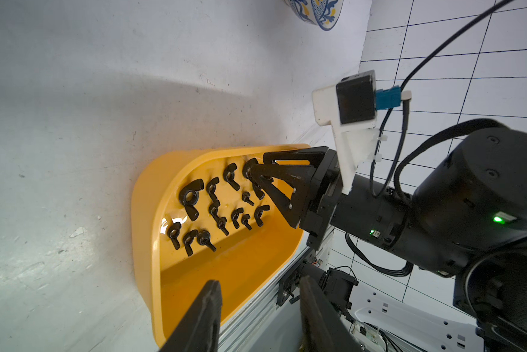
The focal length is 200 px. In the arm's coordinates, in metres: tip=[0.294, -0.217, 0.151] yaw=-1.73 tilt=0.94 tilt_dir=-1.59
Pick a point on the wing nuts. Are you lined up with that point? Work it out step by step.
Wing nuts: pixel (189, 196)
Spot straight below the gripper: (134, 207)
Gap right in the picture ≈ 0.054 m
Gap up in the picture ≈ -0.016 m (measured parallel to the ground, though from here the point appears above the landing spot)
Picture right, in the arm's axes = (cos(yaw), sin(yaw)) = (cos(-1.73), sin(-1.73)) = (-0.159, -0.987)
Picture up, in the arm's axes = (-sin(yaw), cos(yaw)) = (0.987, -0.159)
Move = gap right × picture right + gap up × picture up = 0.054 × (-0.159, -0.987) + (-0.016) × (0.987, -0.159) = (-0.024, -0.051) m
Target = tip + move = (0.294, -0.217) + (-0.024, -0.051) = (0.270, -0.268) m
Length of the move = √((-0.024)² + (-0.051)²) = 0.056 m
Lined up (within 0.02 m)? 0.056 ≥ 0.02, so no
